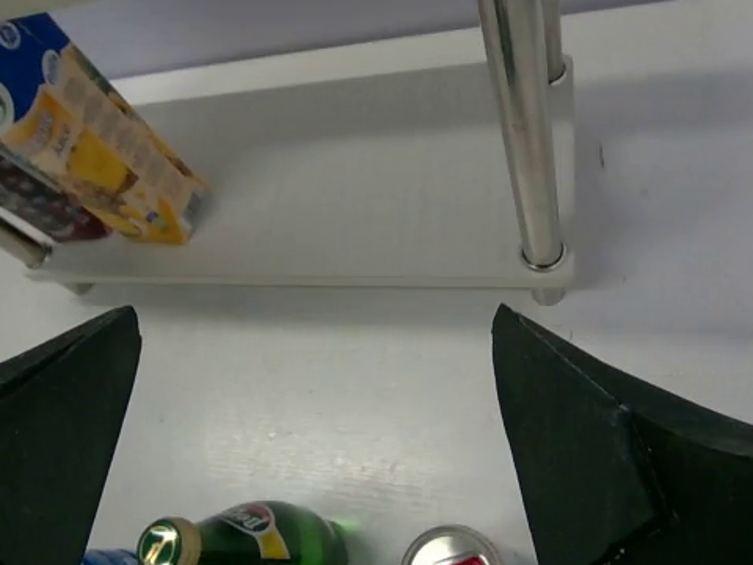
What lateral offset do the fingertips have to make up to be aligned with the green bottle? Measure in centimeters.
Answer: Left by 4 cm
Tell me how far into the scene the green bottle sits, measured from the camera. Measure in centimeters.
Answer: Approx. 33 cm
